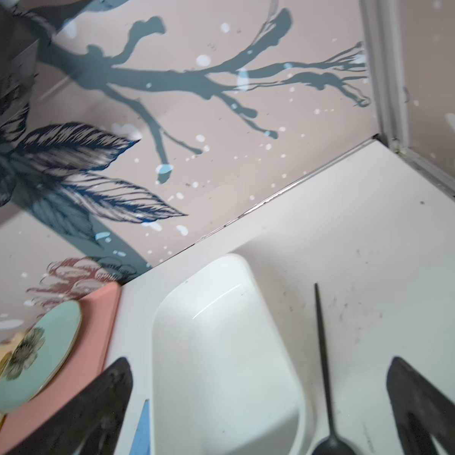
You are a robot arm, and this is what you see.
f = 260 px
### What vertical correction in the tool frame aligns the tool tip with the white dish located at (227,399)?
23.0 cm down

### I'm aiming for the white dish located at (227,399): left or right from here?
Left

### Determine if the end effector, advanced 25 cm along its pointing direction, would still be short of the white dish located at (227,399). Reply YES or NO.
NO

